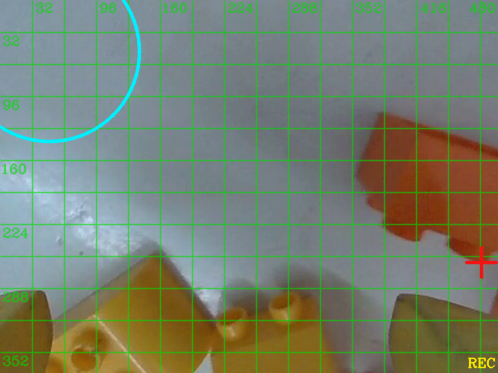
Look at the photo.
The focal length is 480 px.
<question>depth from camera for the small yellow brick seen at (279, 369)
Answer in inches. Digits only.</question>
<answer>4.8</answer>
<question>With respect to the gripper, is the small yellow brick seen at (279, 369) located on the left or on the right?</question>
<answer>right</answer>
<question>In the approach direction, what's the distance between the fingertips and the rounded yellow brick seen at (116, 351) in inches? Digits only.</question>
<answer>0.8</answer>
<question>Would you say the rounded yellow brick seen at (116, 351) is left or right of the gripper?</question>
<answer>left</answer>
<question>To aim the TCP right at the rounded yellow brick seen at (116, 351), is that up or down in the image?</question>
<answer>down</answer>
